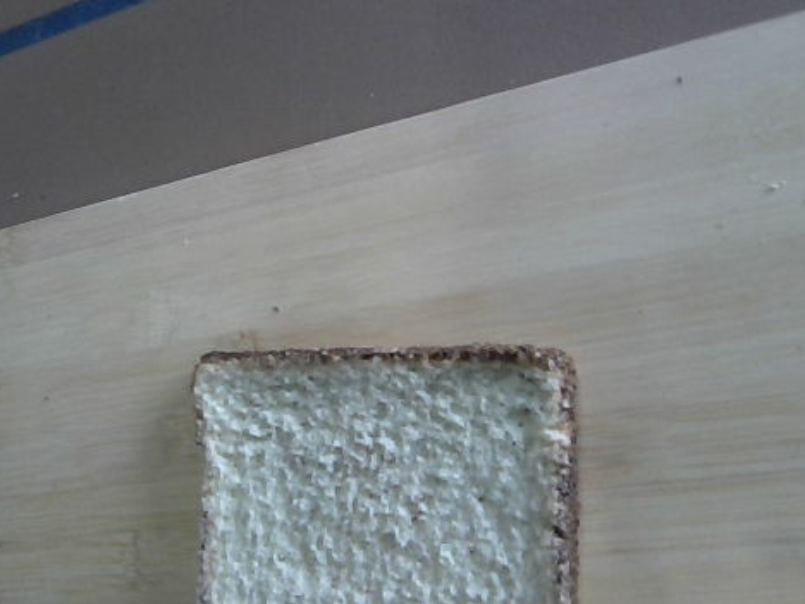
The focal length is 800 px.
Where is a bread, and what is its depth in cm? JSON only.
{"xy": [389, 525], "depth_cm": 21.9}
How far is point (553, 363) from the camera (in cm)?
20.9
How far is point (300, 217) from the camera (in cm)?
25.1
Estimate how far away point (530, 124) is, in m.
0.228
